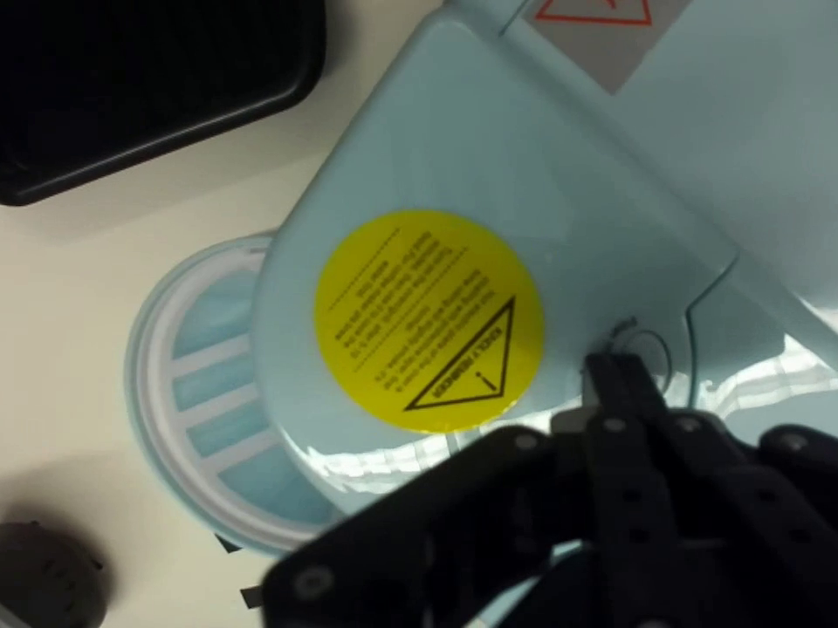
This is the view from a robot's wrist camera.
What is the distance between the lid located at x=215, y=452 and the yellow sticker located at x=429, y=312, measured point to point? 11.1 cm
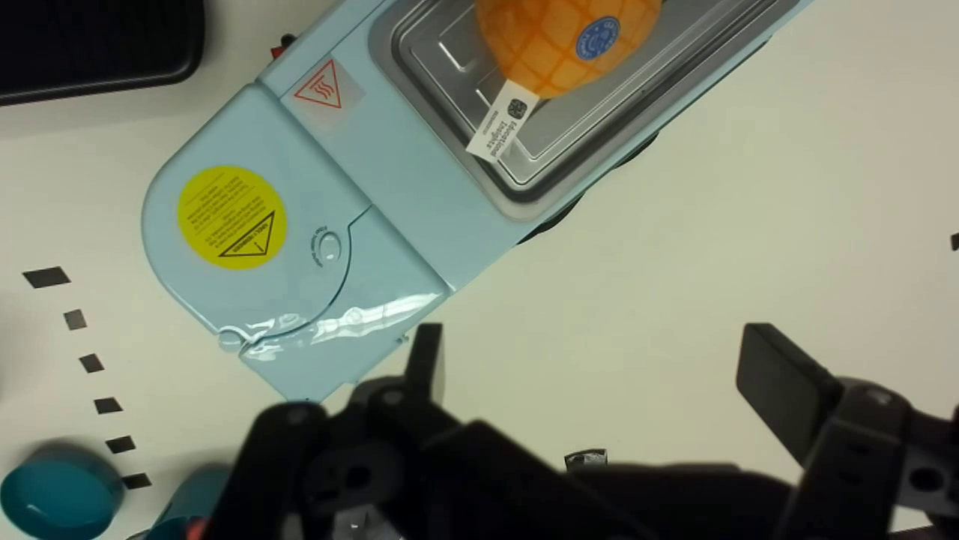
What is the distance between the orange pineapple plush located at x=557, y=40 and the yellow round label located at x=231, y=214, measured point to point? 21.6 cm
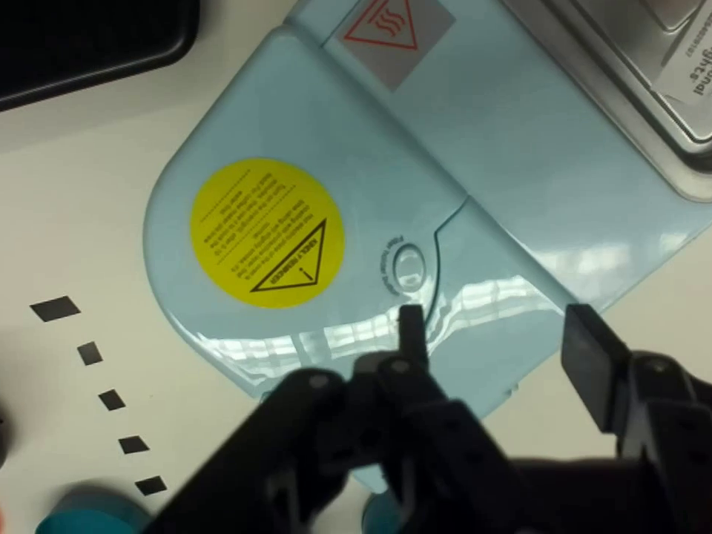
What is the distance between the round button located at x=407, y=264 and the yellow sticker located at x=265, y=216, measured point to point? 6.1 cm
